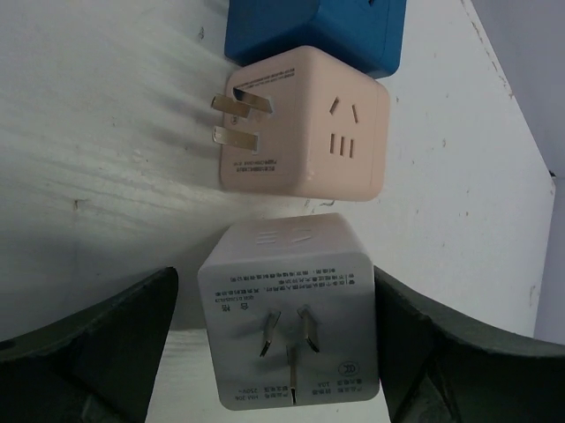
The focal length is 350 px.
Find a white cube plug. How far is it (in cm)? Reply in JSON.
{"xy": [291, 309], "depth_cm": 10.8}
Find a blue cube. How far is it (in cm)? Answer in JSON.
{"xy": [319, 32], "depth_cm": 12.7}
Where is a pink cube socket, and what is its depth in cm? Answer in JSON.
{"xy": [305, 123], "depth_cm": 12.6}
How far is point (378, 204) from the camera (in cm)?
26.5
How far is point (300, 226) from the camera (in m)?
0.147
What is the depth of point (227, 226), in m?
0.170
